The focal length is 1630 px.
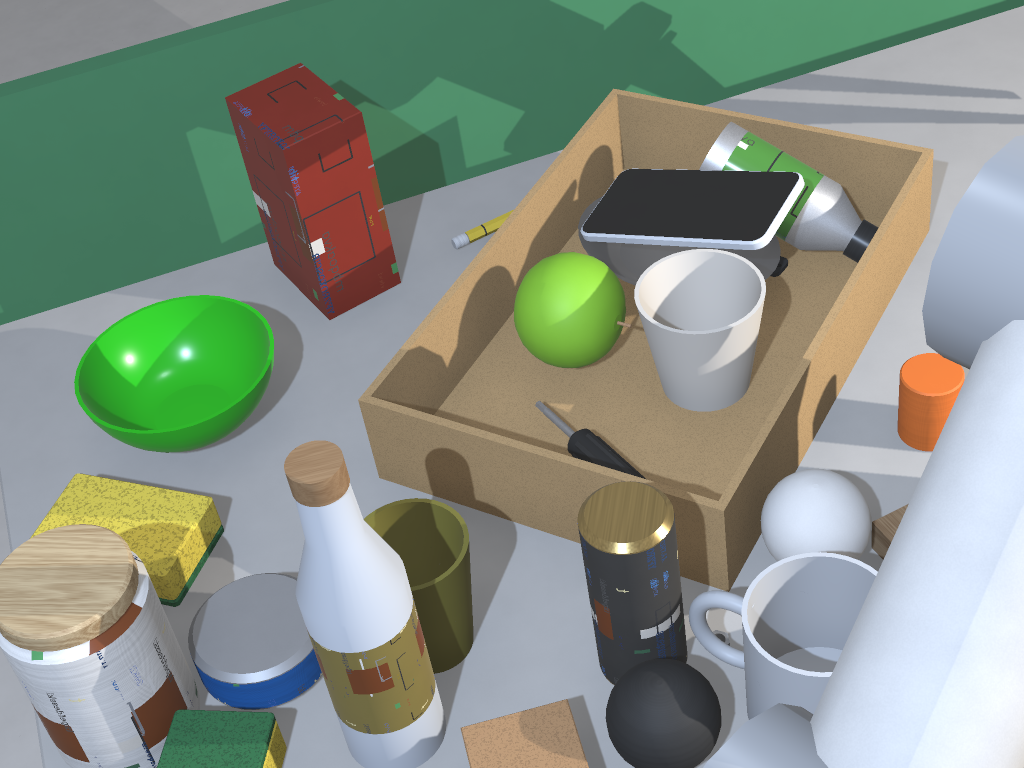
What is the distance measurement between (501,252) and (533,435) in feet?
0.47

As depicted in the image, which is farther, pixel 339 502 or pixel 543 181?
pixel 543 181

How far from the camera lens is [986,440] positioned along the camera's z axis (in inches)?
23.47

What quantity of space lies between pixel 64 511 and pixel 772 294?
0.53 m

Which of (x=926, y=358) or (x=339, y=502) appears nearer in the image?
(x=339, y=502)

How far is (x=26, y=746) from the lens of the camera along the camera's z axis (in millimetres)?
2151

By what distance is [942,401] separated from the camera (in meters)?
1.04

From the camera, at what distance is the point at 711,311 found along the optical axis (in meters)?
1.15

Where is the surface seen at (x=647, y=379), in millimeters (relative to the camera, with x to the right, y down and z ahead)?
(96, -3, 1156)

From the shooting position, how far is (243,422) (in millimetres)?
1183

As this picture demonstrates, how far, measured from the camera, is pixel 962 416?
2.009 feet

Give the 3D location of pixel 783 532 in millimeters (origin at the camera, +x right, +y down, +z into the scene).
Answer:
(162, 89, 977)

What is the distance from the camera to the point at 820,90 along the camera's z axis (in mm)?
1391

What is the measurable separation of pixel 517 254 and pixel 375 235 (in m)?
0.11

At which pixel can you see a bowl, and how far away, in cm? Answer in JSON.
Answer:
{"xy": [177, 373], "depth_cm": 121.9}

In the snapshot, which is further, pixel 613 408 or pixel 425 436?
pixel 613 408

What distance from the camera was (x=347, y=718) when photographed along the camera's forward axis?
3.019 feet

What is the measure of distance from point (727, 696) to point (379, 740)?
0.20m

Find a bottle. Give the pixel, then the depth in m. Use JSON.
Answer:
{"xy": [814, 206], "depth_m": 1.188}
